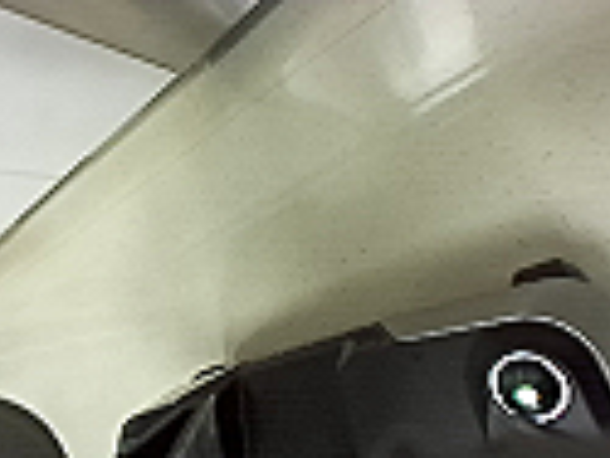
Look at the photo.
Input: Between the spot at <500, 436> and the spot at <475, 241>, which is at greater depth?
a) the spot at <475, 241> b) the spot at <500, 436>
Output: a
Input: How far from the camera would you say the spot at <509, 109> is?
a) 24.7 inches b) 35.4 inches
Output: a
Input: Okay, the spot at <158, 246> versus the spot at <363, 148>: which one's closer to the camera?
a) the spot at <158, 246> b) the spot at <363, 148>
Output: b
